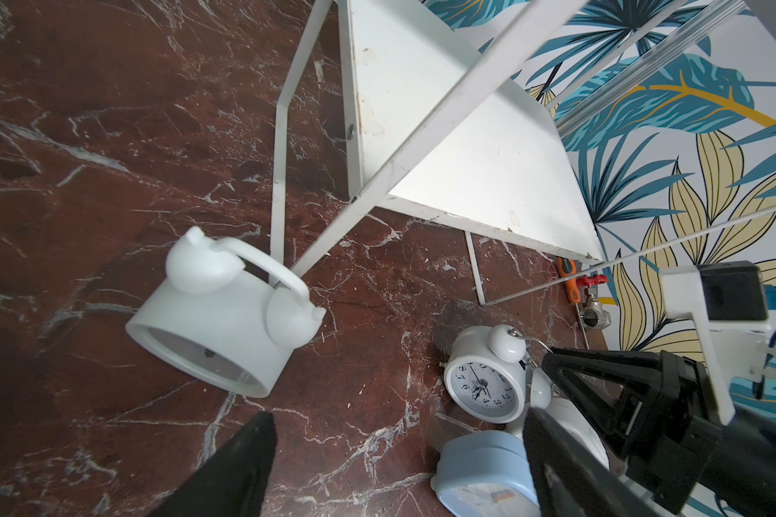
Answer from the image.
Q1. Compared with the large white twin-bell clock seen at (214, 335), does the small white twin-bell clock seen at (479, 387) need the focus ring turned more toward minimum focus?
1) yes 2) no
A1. 2) no

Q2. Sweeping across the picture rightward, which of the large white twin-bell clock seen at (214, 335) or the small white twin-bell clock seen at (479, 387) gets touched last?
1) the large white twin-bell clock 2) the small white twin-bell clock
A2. 2) the small white twin-bell clock

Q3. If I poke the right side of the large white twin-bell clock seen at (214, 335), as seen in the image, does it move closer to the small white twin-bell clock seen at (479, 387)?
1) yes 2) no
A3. 2) no

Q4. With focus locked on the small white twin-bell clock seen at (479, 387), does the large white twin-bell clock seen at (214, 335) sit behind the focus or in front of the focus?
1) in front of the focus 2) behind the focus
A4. 1) in front of the focus

